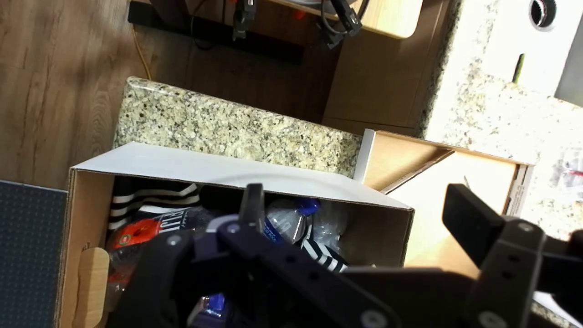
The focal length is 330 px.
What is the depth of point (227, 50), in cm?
142.6
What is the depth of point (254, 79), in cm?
147.9
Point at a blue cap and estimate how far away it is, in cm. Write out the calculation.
Pixel: (306, 208)
Edges: (297, 207), (319, 207)
Span in pixels = 319 - 297 = 22 px
Physical span ≈ 3.1 cm
Distance = focal length × physical span / span in pixels = 330 × 3.1 / 22 = 46.5 cm
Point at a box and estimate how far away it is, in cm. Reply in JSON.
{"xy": [375, 238], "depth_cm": 48.5}
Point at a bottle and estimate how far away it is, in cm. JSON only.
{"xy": [288, 212], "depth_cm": 46.6}
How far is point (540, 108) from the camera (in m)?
0.766
